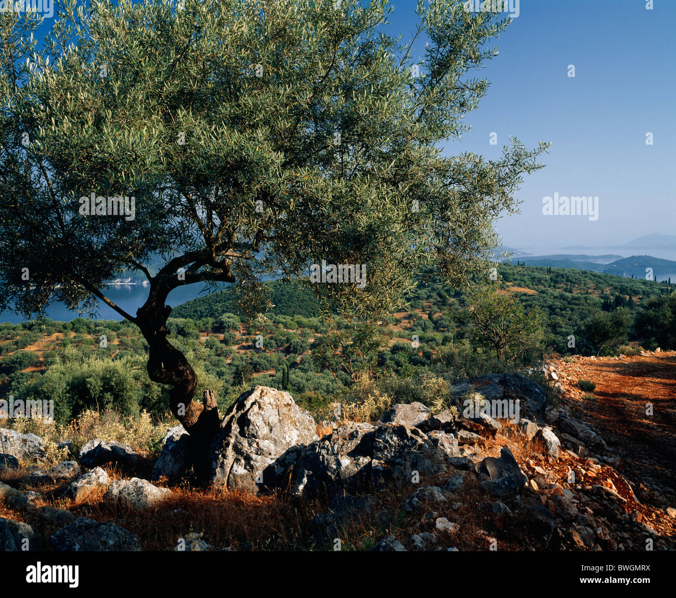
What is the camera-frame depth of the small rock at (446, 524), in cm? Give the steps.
Opposite edges: (435, 523), (458, 526)
Real size parallel to the image plane ≈ 30.8 cm
Size in pixels = sqrt((458 - 435)^2 + (526 - 523)^2) = 23 px
Focal length ≈ 360 px
Depth = focal length * real size / size in pixels = 360 * 30.8 / 23 = 482.1 cm
